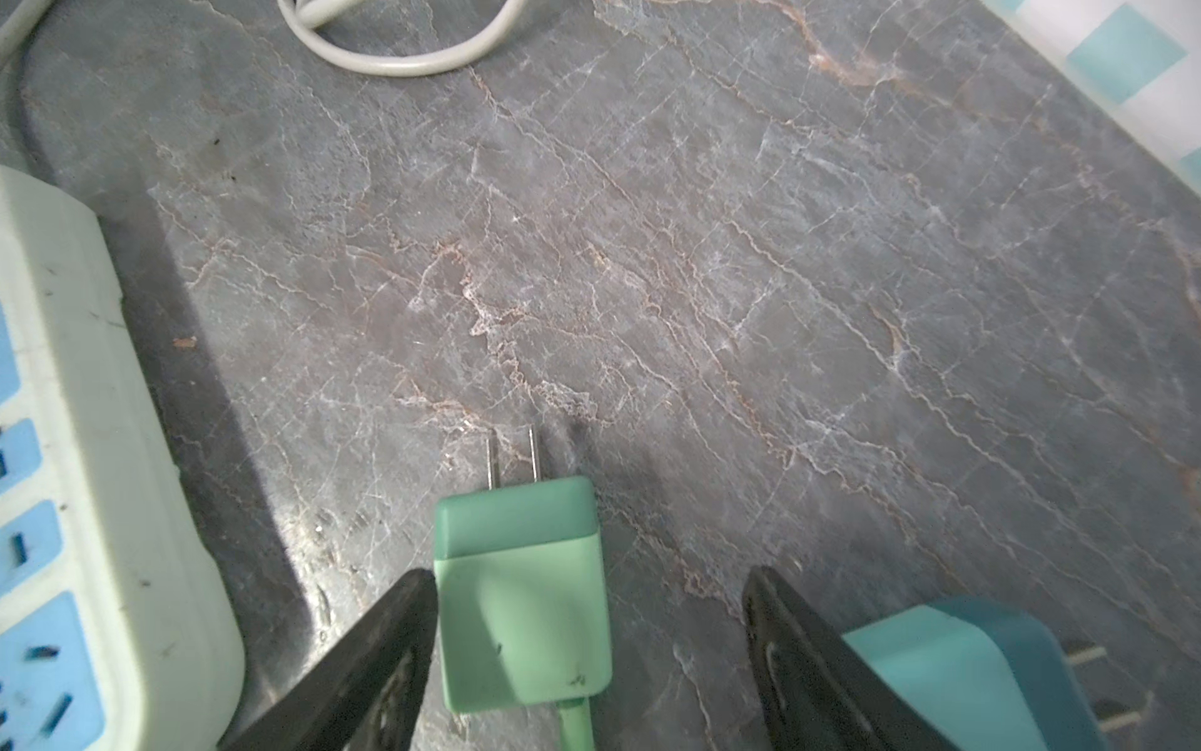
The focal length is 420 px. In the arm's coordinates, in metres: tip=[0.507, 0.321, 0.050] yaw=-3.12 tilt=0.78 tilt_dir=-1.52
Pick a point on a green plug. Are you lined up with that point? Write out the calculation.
Green plug: at (520, 586)
Going straight down, the gripper lands at: (586, 593)
Error right in the image ≈ -0.016 m
Error up in the image ≈ 0.001 m
Image right, in the arm's axes = (cos(yaw), sin(yaw)) = (cos(-3.12), sin(-3.12)) = (-1.000, -0.022)
Image up, in the arm's axes = (-sin(yaw), cos(yaw)) = (0.022, -1.000)
Move = error right × image right + error up × image up = -0.016 × (-1.000, -0.022) + 0.001 × (0.022, -1.000) = (0.016, -0.001) m
New position = tip + move = (0.507, 0.321) + (0.016, -0.001) = (0.523, 0.320) m
Length of the move = √(0.016² + (-0.001)²) = 0.016 m
Lined up (within 0.02 m)? 0.016 < 0.02, so yes
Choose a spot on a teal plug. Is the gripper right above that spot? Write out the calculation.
Teal plug: at (961, 671)
Going straight down, the gripper lands at: (586, 593)
Error right in the image ≈ 0.085 m
Error up in the image ≈ -0.016 m
Image right, in the arm's axes = (cos(yaw), sin(yaw)) = (cos(-3.12), sin(-3.12)) = (-1.000, -0.022)
Image up, in the arm's axes = (-sin(yaw), cos(yaw)) = (0.022, -1.000)
Move = error right × image right + error up × image up = 0.085 × (-1.000, -0.022) + (-0.016) × (0.022, -1.000) = (-0.085, 0.014) m
New position = tip + move = (0.507, 0.321) + (-0.085, 0.014) = (0.422, 0.335) m
Length of the move = √((-0.085)² + 0.014²) = 0.086 m
Lined up (within 0.02 m)? 0.086 ≥ 0.02, so no
